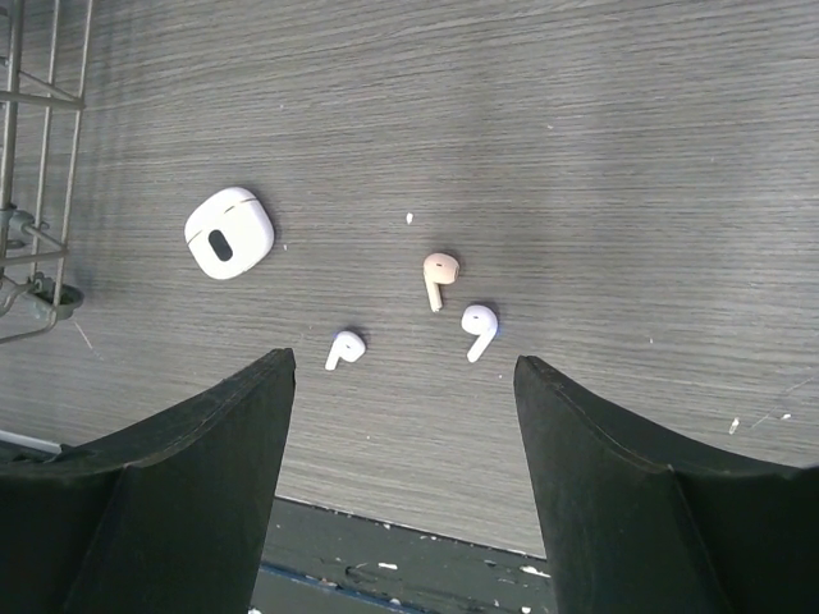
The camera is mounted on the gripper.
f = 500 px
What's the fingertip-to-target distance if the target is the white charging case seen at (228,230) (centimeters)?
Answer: ~17.2 cm
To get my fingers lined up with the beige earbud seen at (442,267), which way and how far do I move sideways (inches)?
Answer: Right 0.7 in
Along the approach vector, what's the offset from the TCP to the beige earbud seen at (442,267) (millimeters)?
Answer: ~95 mm
